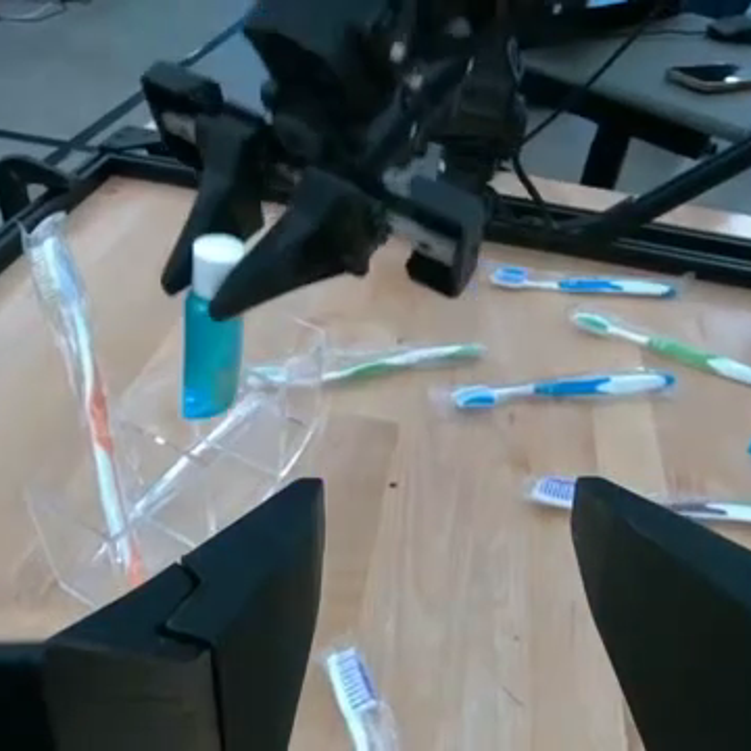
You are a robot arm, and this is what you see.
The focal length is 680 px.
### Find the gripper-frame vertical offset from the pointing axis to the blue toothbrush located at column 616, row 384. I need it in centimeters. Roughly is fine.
12 down

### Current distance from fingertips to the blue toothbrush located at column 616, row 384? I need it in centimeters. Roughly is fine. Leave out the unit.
44

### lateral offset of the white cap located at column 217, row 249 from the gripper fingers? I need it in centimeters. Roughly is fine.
8 to the left

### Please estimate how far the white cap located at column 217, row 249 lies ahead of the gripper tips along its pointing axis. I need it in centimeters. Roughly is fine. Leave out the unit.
18

